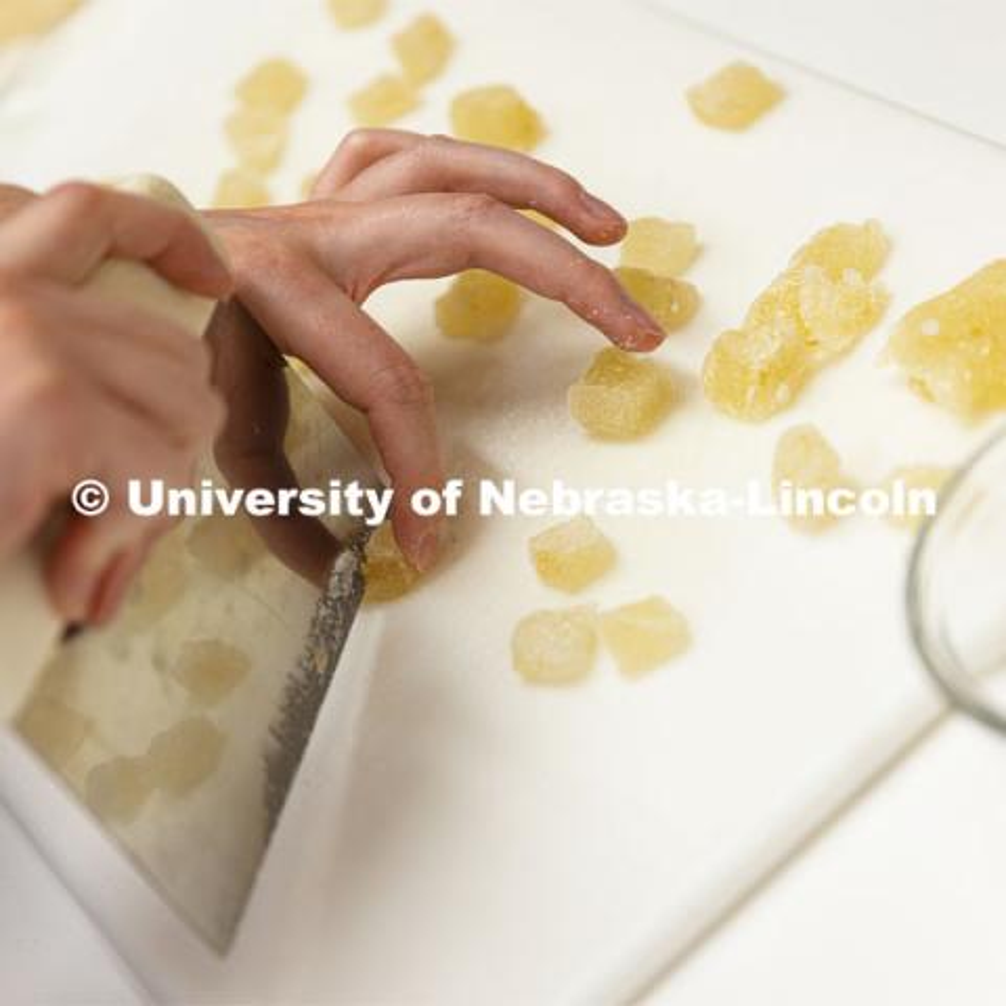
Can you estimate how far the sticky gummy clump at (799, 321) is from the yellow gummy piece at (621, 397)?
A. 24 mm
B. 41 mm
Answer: B
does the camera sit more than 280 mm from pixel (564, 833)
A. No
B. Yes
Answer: B
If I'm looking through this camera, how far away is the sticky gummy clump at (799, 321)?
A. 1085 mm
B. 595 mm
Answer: B
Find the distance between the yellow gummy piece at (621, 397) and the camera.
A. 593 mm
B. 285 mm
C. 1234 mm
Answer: A
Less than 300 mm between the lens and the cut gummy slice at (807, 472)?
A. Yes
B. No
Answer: B
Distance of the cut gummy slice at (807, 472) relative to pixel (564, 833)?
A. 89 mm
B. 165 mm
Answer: A
